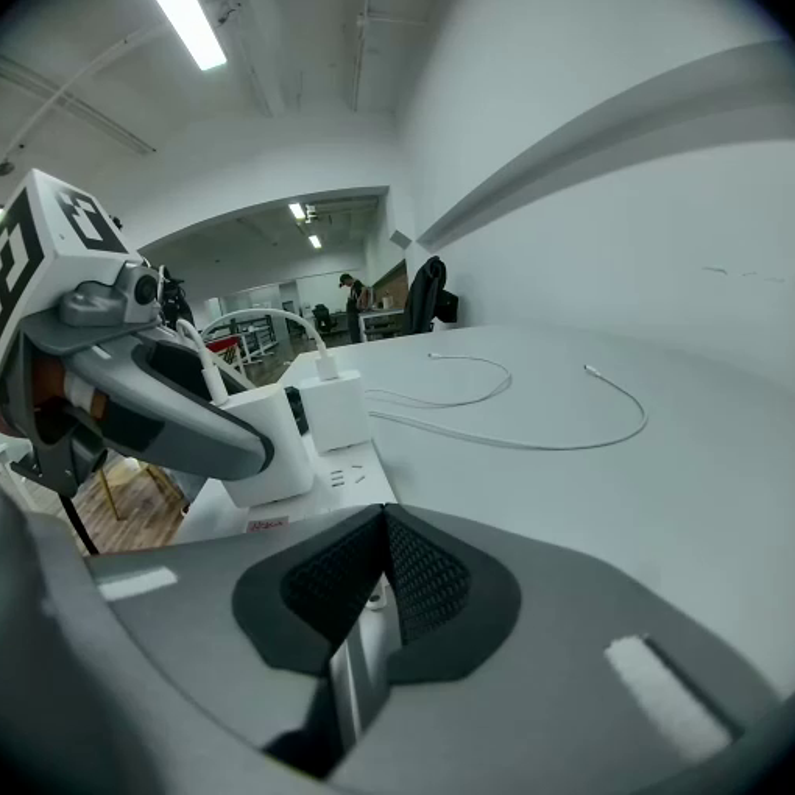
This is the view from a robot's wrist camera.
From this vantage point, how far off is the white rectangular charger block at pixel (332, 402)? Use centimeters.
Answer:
17.2 cm
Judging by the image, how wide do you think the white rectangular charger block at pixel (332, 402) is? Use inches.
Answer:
1.7 in
